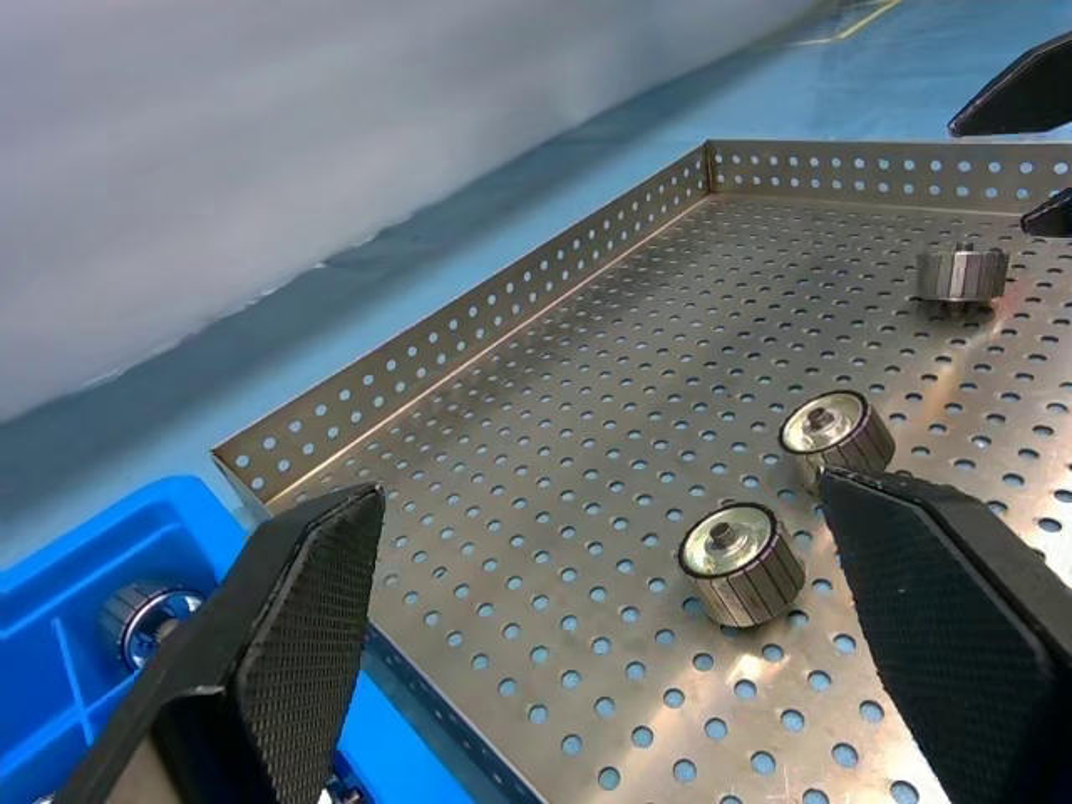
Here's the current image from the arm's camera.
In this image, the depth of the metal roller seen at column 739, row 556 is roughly 9 in.
